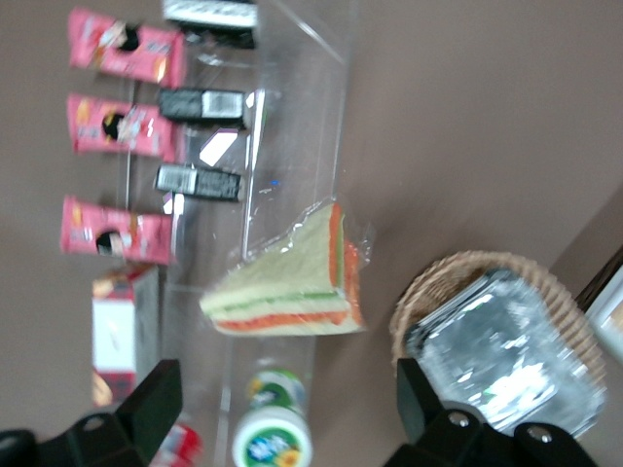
Q: Please tell me the depth of the spot at (598, 300) as seen from the camera. Answer in centimetres. Reply in plain English.
A: Seen from the camera, the spot at (598, 300) lies at a depth of 50.9cm.
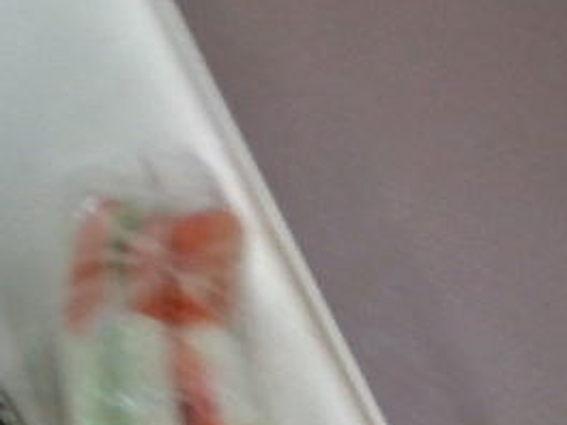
Q: Please tell me the depth of the spot at (331, 393) as seen from the camera. Answer in centimetres. Reply in plain English.
A: Seen from the camera, the spot at (331, 393) lies at a depth of 29.2cm.
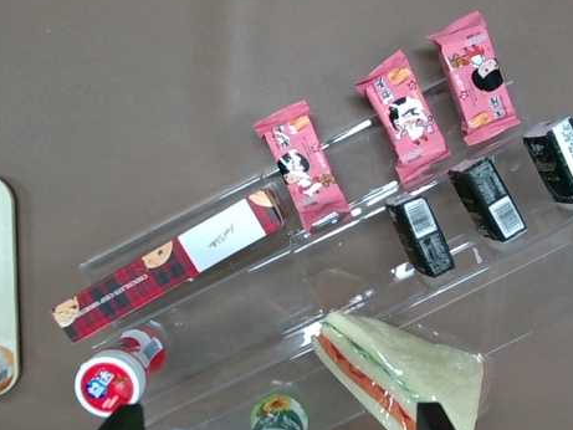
Q: Please tell me the depth of the spot at (224, 91) as seen from the camera. Answer in centimetres. Reply in plain English.
A: Seen from the camera, the spot at (224, 91) lies at a depth of 55.4cm.
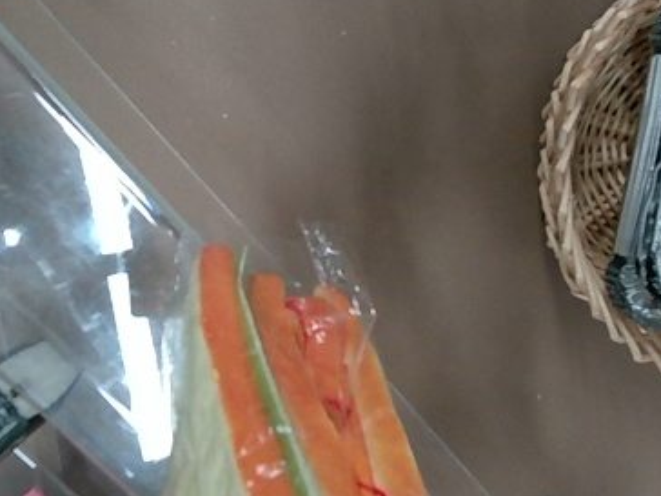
Q: Please tell me the depth of the spot at (17, 191) as seen from the camera. Answer in centimetres. Reply in plain English.
A: Seen from the camera, the spot at (17, 191) lies at a depth of 23.3cm.
